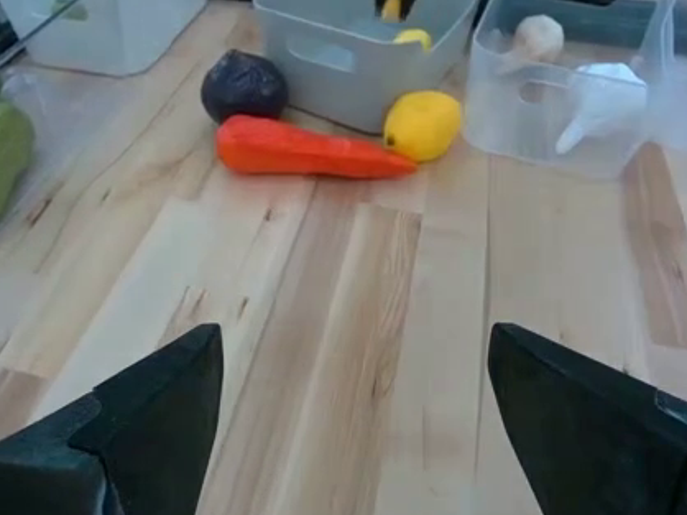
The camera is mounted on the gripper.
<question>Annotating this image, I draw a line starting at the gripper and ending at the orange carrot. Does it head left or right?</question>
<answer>Left.</answer>
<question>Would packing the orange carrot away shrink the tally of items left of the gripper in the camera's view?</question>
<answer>Yes.</answer>
